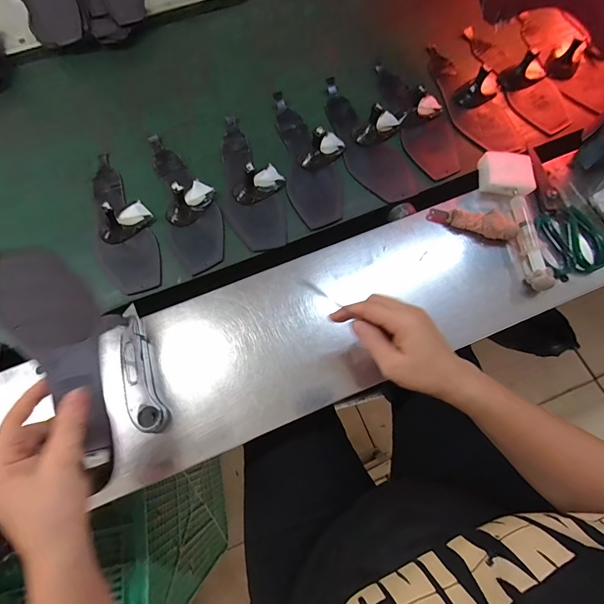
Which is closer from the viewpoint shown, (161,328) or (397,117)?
(161,328)

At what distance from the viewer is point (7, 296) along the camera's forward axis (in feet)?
1.09

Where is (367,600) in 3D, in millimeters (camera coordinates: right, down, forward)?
(43, 198, 229)

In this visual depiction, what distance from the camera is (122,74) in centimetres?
66.4

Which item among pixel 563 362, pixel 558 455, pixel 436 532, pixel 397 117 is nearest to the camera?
pixel 436 532

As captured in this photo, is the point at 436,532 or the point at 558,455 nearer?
the point at 436,532

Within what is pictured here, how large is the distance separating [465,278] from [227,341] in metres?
0.33

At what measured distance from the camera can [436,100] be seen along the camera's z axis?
60.4 centimetres

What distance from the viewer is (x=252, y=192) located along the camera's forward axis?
1.750 ft

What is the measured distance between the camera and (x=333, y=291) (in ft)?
1.52

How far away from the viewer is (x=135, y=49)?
0.69m

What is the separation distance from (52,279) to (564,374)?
1458mm

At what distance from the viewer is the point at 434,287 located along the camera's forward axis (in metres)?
0.46

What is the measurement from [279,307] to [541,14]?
889 millimetres

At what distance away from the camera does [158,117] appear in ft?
2.00

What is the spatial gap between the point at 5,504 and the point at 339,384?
0.32 m

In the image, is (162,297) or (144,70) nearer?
(162,297)

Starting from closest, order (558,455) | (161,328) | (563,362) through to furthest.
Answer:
(558,455) < (161,328) < (563,362)

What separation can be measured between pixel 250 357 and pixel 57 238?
35.2 centimetres

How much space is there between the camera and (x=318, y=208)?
53.5 centimetres

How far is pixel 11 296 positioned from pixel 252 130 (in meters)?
0.43

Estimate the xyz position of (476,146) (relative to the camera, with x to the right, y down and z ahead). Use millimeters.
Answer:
(283, -254, 563)

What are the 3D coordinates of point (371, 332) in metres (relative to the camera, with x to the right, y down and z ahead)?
(0.069, 0.031, 0.348)
